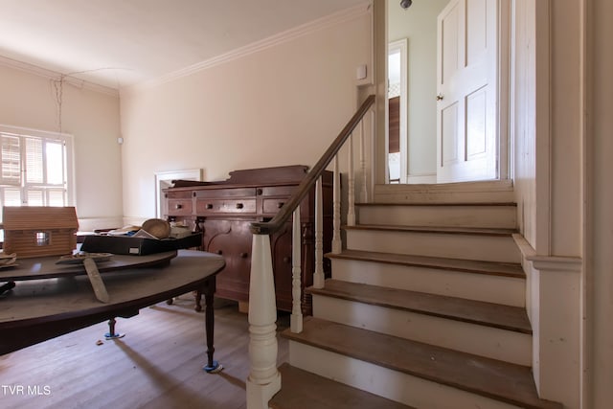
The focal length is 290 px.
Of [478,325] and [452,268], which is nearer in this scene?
[478,325]

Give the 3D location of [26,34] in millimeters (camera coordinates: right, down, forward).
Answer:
(-2749, -1673, 2844)

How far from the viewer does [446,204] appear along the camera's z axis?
199 centimetres

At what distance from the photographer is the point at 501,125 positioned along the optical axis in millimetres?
2055

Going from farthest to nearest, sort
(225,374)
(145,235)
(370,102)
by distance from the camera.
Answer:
1. (370,102)
2. (225,374)
3. (145,235)

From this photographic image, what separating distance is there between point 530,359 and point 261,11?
3.04m

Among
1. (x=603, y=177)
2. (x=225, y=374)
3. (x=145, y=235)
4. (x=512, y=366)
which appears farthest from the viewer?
(x=225, y=374)

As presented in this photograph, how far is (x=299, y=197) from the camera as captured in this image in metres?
1.45

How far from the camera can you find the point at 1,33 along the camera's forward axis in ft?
9.27

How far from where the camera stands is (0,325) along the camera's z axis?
78cm

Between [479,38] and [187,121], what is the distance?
3.24 meters

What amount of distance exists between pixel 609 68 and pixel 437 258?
117 centimetres

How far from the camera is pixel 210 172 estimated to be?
3521 millimetres

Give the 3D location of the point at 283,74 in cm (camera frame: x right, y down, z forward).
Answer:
(-23, -134, 299)

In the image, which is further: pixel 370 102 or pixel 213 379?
pixel 370 102

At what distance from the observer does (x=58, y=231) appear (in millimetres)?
1289

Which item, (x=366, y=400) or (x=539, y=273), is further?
(x=366, y=400)

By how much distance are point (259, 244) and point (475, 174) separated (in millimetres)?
2020

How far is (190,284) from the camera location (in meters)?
1.21

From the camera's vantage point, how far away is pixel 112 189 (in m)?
4.31

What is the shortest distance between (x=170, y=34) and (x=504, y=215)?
10.9 ft

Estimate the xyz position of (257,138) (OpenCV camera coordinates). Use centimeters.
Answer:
(-54, -72, 318)

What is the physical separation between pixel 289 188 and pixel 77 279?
1417 millimetres
